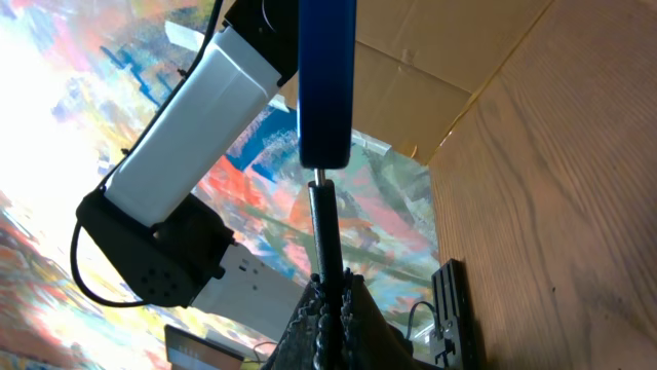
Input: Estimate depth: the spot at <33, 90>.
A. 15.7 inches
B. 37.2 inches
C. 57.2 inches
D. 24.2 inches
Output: B
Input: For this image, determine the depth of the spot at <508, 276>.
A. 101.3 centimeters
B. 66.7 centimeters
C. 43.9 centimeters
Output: C
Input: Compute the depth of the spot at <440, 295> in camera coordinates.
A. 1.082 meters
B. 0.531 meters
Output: B
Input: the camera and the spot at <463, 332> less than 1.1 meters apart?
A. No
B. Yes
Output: B
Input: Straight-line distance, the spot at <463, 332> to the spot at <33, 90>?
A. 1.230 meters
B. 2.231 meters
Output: A
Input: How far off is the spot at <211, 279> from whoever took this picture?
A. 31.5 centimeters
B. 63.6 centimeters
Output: A
